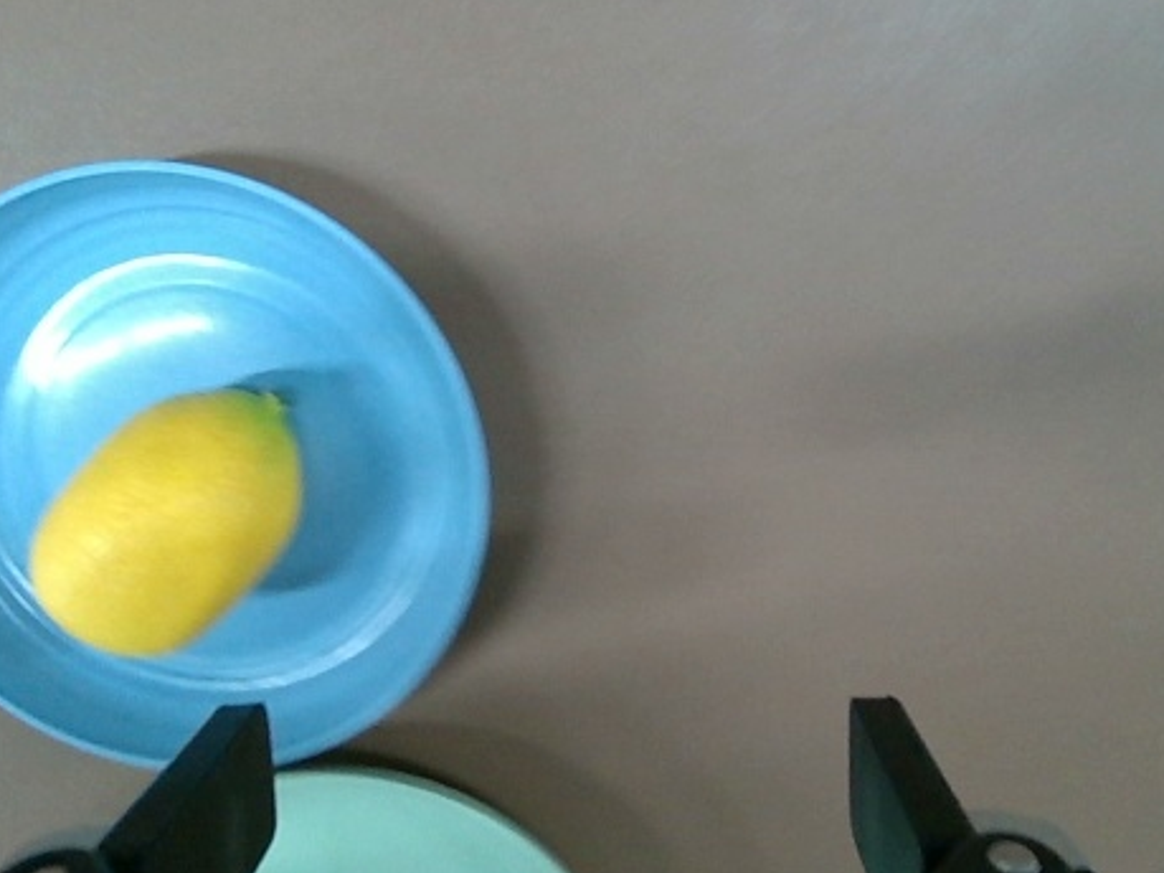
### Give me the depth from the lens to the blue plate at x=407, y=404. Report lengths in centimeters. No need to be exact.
30 centimeters

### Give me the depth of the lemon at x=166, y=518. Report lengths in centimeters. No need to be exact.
26 centimeters

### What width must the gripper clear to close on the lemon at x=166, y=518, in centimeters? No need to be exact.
6 centimeters

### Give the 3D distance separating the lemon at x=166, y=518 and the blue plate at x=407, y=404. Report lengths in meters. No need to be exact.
0.08 meters

